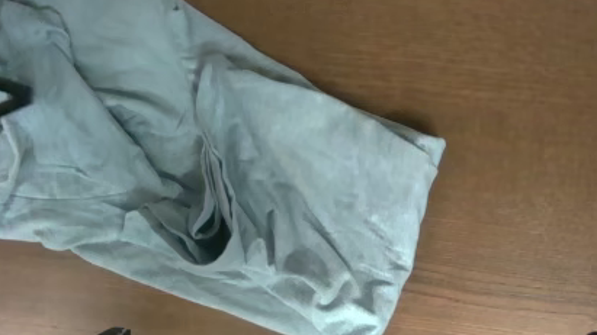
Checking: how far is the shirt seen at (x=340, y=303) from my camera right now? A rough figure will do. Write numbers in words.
Thirty-six centimetres.
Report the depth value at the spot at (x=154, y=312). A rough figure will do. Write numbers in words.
Forty-three centimetres.
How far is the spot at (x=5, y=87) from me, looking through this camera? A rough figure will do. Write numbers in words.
Thirty-nine centimetres.
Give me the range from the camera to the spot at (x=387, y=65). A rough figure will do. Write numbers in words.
Forty centimetres.
